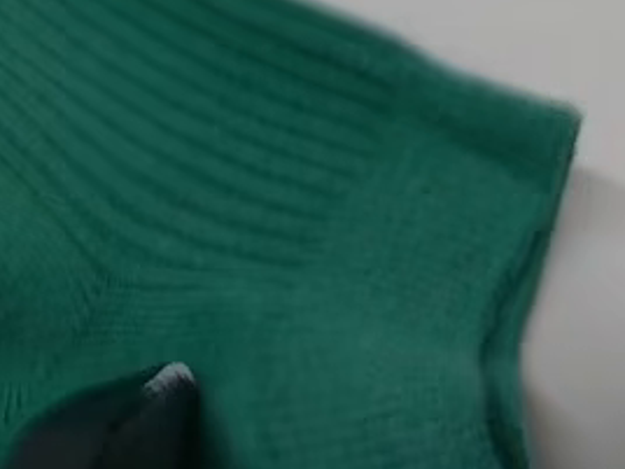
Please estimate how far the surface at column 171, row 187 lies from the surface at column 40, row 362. 1.0 in
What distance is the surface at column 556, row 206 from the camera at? 4.0 in
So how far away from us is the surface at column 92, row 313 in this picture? 4.2 in
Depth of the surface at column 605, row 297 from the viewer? 3.9 in
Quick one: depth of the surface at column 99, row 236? 4.4 in
